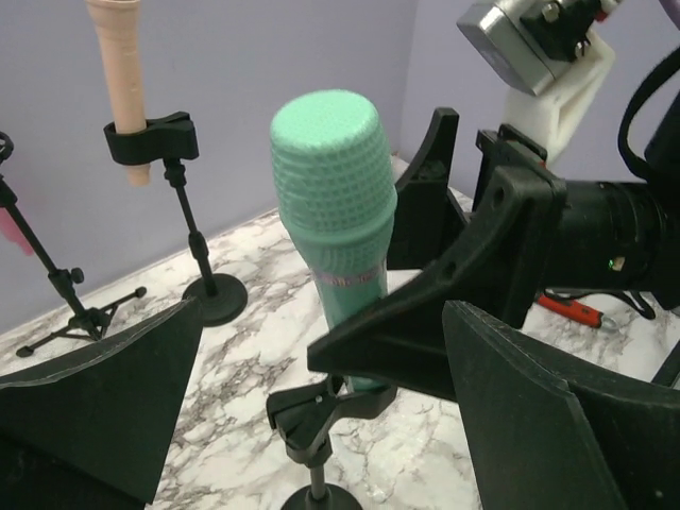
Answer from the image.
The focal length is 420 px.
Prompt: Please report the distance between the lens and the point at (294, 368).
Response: 24.6 inches.

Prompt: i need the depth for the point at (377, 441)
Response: 21.6 inches.

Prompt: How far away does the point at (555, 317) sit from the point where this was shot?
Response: 27.8 inches.

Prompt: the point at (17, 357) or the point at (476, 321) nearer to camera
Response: The point at (476, 321).

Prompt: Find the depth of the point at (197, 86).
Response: 25.9 inches.

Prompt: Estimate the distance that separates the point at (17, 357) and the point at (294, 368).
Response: 16.7 inches.

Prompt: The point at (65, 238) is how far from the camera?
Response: 25.6 inches.

